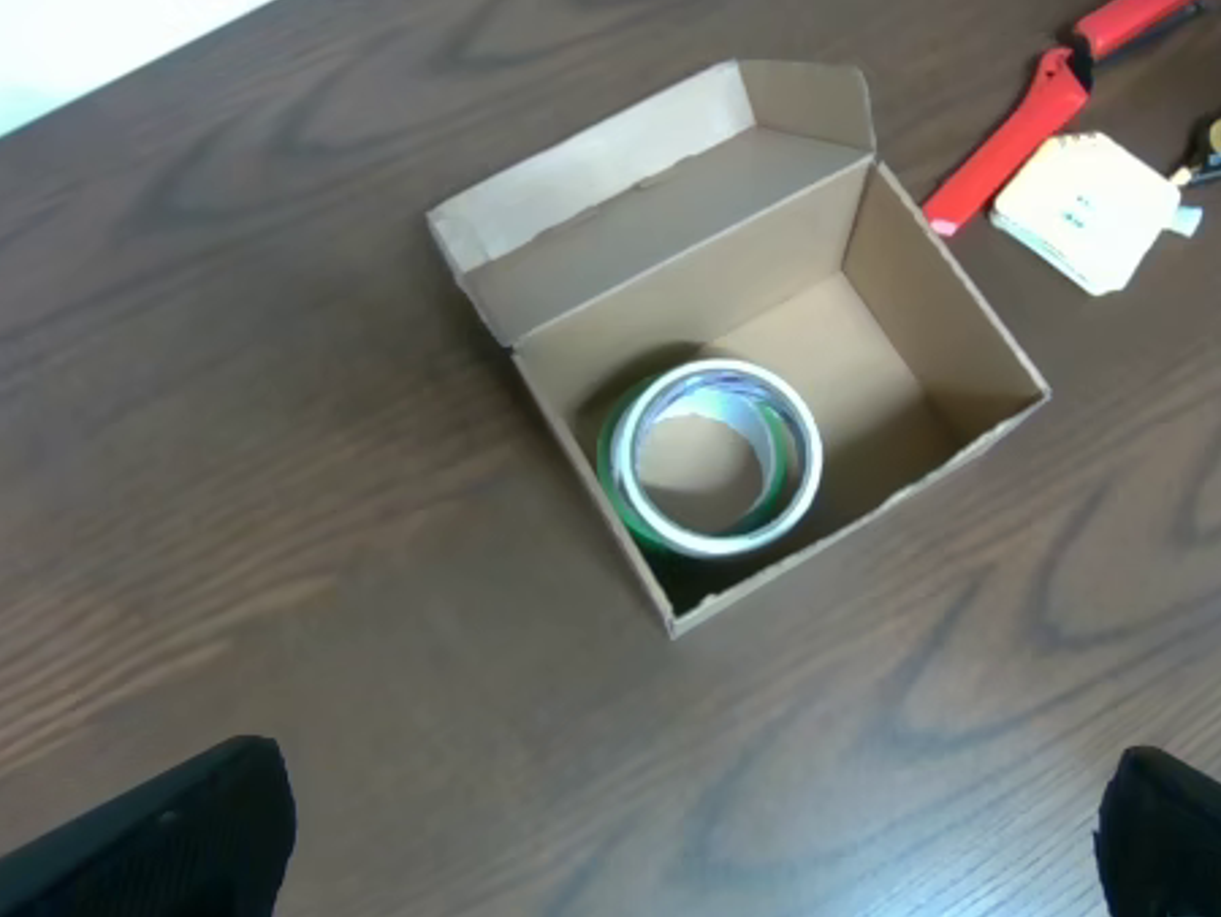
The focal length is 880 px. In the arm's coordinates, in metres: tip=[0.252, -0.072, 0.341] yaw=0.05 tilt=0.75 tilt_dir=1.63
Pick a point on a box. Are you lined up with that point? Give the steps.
Box: pixel (712, 231)
Where the gripper would land if it went straight down: (687, 755)
Error right in the picture ≈ 0.009 m
Error up in the picture ≈ 0.230 m
Picture right, in the arm's axes = (cos(yaw), sin(yaw)) = (cos(0.05), sin(0.05)) = (0.999, 0.050)
Picture up, in the arm's axes = (-sin(yaw), cos(yaw)) = (-0.050, 0.999)
Move = error right · picture right + error up · picture up = 0.009 · (0.999, 0.050) + 0.230 · (-0.050, 0.999) = (-0.003, 0.230) m
Goal = tip + move = (0.252, -0.072) + (-0.003, 0.230) = (0.249, 0.158) m
Length of the move = √((-0.003)² + 0.230²) = 0.230 m
Lined up (within 0.02 m)? 0.230 ≥ 0.02, so no
